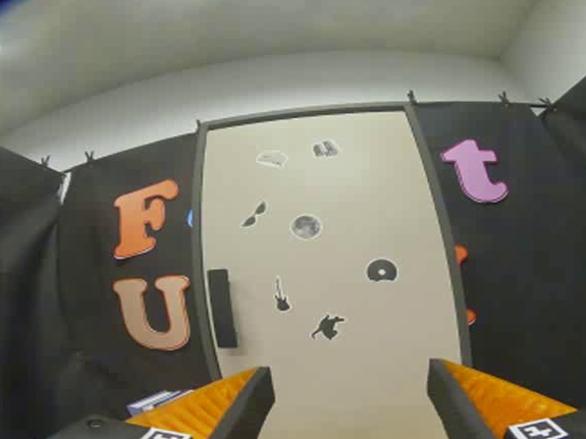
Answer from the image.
If you measured straight from the spot at (104, 331) to the spot at (332, 433) with a ruler, what would you get, in millimeters? Just the number.
938
How far is the spot at (568, 272) away from the spot at (96, 330), in millimeters? Just the number.
1620
Does the spot at (104, 331) appear deeper in the image than the spot at (568, 272)?
Yes.
What's the camera depth reading for the spot at (332, 433), in millimeters? Just the number.
410
So how far away from us is the spot at (96, 330) in this picture, in millimeters? Just the number.
989
Distance of the spot at (440, 168) from the lens, in millimeters? Just the number.
976
What's the z-distance of the spot at (200, 271) from the camera, in millimeters? Just the number.
491
What's the depth of the spot at (534, 325) in this frame, in millimeters? Just the number.
753
